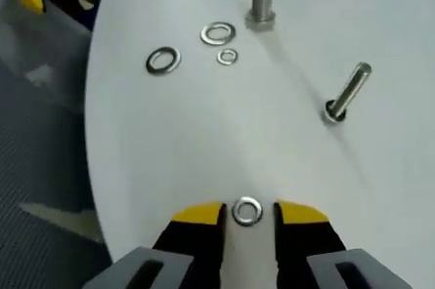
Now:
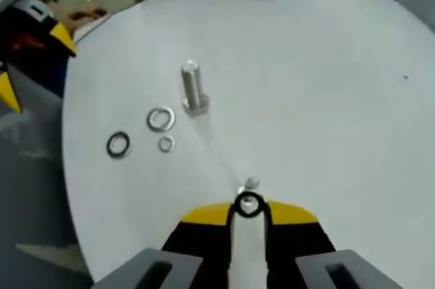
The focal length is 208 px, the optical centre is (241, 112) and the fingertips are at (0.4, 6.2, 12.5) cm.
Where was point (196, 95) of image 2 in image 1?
[265, 3]
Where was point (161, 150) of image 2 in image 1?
[219, 63]
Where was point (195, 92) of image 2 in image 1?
out of view
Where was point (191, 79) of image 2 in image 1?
out of view
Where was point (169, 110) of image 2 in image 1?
[228, 26]
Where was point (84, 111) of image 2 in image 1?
[119, 33]
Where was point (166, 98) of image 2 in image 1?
[224, 15]
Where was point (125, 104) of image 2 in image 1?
[171, 26]
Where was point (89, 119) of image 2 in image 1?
[125, 40]
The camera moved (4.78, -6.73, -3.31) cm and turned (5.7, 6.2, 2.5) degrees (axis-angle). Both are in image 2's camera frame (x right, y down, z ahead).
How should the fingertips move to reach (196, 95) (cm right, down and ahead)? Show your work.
In image 1: (265, 3)
Lens distortion: too large to triangulate
Depth ≈ 22.5 cm
Right of the camera ≈ -4.9 cm
Down from the camera ≈ -2.0 cm
Offset = (right, down, depth) - fingertips = (-4.9, -2.0, 22.5) - (0.4, 6.2, 12.5) = (-5.3, -8.2, 10.0) cm
Between the fingers? no
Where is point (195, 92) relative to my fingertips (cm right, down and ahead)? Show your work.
In image 1: out of view, so can't triangulate
Depth ≈ 22.1 cm
Right of the camera = (x - centre x) * depth / focal length = (195 - 241) * 22.1 / 208 = -4.9 cm
Down from the camera = (y - centre y) * depth / focal length = (92 - 112) * 22.1 / 208 = -2.1 cm
Offset = (right, down, depth) - fingertips = (-4.9, -2.1, 22.1) - (0.4, 6.2, 12.5) = (-5.3, -8.3, 9.6) cm
Between the fingers? no
